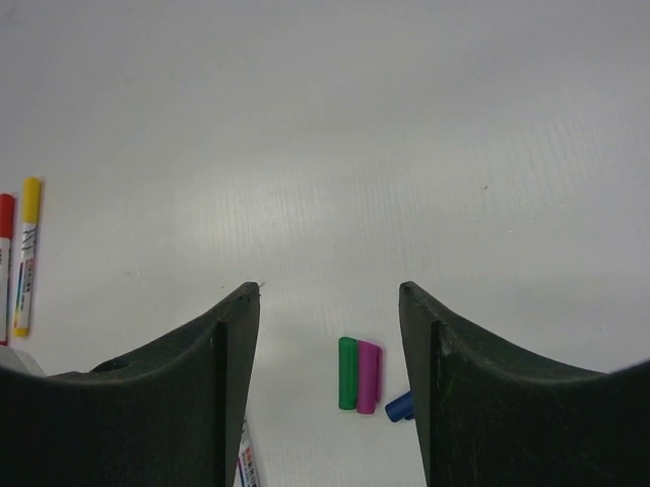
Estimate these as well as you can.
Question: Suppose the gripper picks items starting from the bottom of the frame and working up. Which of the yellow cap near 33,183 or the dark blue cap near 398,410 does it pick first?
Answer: the dark blue cap

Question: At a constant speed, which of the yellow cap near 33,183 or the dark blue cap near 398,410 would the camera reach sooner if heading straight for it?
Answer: the dark blue cap

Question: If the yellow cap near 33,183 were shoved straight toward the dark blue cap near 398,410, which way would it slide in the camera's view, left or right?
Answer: right

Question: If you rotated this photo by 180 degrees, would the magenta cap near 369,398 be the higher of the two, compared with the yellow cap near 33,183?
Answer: yes

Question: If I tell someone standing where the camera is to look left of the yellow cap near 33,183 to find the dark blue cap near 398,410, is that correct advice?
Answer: no

